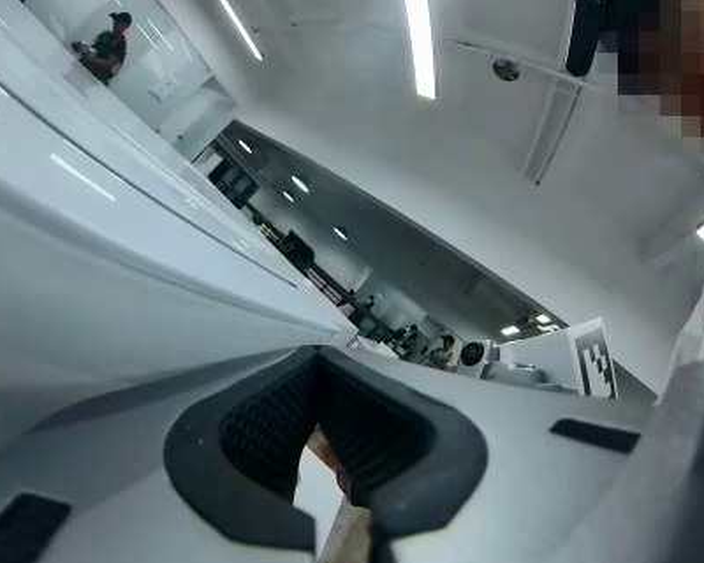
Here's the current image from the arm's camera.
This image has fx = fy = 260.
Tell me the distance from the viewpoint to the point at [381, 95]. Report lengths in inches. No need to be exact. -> 129 in
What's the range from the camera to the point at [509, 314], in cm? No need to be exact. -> 504 cm
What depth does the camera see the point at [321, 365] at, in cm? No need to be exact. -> 11 cm
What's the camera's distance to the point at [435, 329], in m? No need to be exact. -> 5.23 m
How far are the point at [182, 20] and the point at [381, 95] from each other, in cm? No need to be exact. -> 365 cm
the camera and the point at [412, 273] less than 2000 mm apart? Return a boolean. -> false
